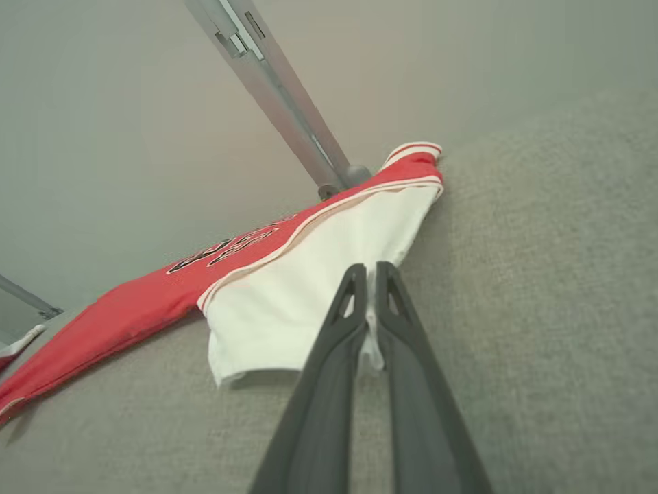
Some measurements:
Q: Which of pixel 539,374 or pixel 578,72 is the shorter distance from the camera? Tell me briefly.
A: For pixel 539,374 versus pixel 578,72, closer to the camera is pixel 539,374.
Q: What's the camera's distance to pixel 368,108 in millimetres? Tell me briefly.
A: The distance from the camera to pixel 368,108 is 486 mm.
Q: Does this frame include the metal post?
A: Yep
